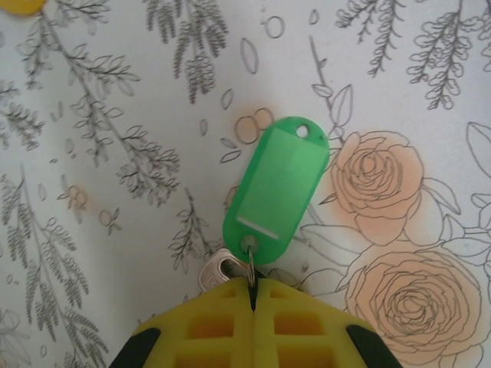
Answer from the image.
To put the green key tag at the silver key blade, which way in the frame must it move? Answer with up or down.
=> down
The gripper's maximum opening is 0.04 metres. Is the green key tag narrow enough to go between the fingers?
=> yes
